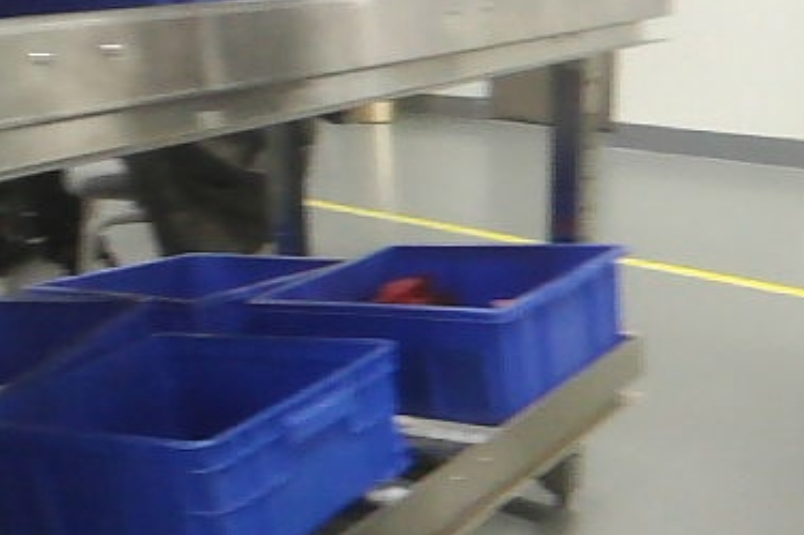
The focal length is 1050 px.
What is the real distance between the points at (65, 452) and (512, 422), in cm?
55.3
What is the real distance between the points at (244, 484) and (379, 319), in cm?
46.4
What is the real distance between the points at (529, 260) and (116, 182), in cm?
124.7
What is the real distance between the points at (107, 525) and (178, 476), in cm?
17.3
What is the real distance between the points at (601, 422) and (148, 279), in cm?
100.2
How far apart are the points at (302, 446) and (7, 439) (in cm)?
38.1
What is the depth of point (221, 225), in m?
2.512
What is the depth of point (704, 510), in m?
1.830
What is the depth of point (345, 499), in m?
1.202
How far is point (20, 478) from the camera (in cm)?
123.8
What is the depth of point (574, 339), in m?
1.484
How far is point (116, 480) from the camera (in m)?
1.152
